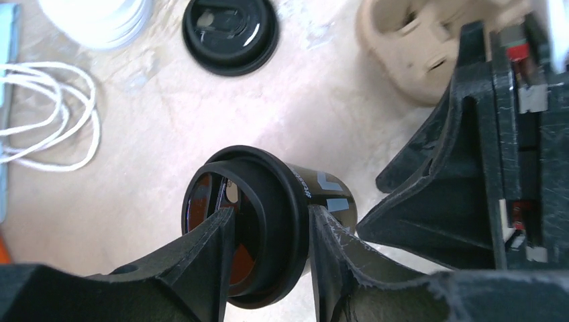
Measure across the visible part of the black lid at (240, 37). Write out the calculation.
True size ≈ 8.5 cm
Edges: (184, 37), (277, 37)
Apparent size = 277 - 184 = 93 px
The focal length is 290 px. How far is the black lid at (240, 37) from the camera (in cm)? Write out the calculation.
Distance from the camera = focal length · true size / apparent size = 290 · 8.5 / 93 = 26.5 cm
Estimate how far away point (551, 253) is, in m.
0.113
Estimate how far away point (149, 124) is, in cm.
26.8
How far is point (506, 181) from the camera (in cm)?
10.4
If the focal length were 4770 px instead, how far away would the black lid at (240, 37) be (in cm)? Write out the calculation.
Distance from the camera = focal length · true size / apparent size = 4770 · 8.5 / 93 = 436.0 cm
